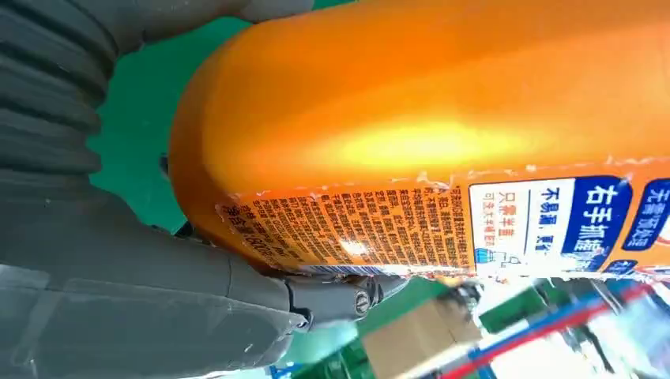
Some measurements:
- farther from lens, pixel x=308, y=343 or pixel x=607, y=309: Pixel x=607, y=309
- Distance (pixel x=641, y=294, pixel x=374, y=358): 1.765m
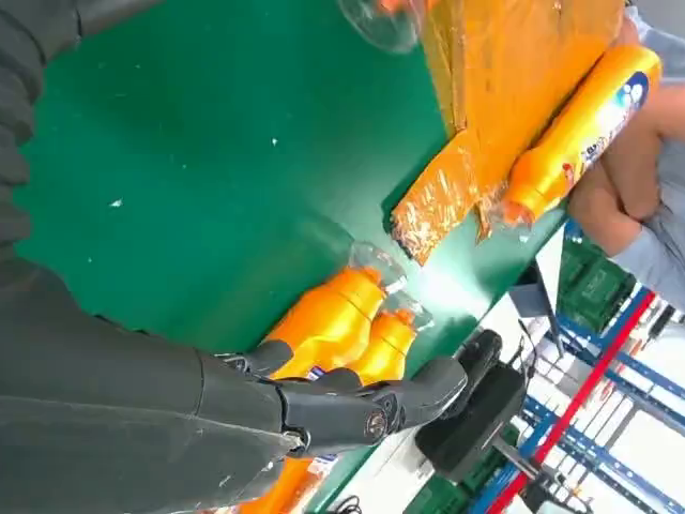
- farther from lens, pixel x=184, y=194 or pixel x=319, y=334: Pixel x=319, y=334
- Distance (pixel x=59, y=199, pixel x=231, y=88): 0.115m
